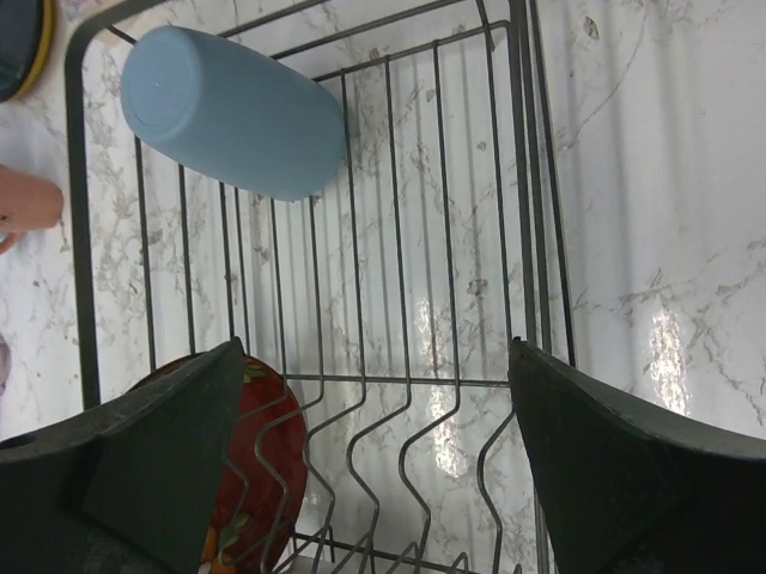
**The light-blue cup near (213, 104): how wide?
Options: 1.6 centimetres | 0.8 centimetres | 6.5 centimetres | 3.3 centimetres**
6.5 centimetres

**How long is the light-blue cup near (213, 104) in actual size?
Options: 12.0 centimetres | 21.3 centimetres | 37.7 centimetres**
12.0 centimetres

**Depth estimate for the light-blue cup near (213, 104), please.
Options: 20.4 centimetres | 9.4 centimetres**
20.4 centimetres

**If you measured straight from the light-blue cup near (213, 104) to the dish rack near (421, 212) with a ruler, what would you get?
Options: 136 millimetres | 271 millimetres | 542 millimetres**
136 millimetres

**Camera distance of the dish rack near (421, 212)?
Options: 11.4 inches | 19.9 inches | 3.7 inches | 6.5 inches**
11.4 inches

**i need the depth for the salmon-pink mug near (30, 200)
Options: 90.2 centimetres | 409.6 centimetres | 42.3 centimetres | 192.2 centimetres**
42.3 centimetres

